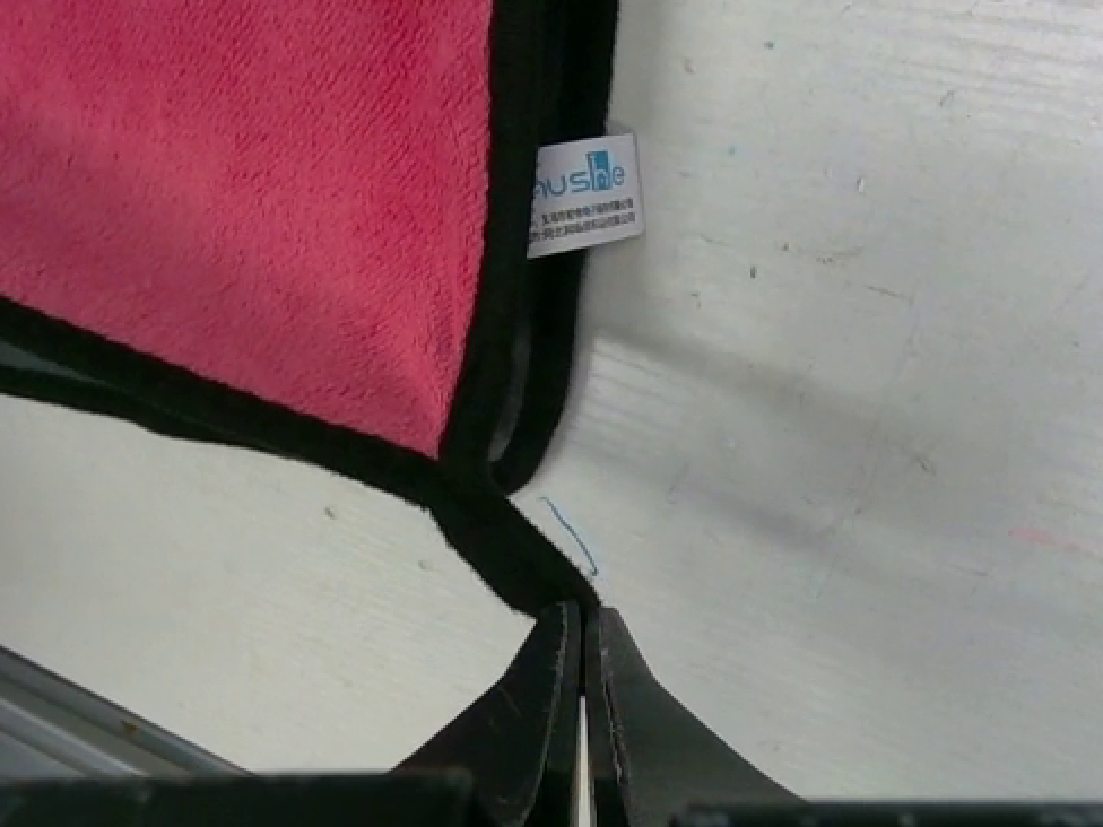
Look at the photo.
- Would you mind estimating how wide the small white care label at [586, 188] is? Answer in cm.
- Roughly 2.2 cm.
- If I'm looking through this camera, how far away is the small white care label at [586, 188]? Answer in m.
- The depth is 0.183 m.
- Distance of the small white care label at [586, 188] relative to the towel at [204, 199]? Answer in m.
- About 0.095 m apart.
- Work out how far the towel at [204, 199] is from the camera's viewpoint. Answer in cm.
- It's roughly 21.0 cm from the lens.
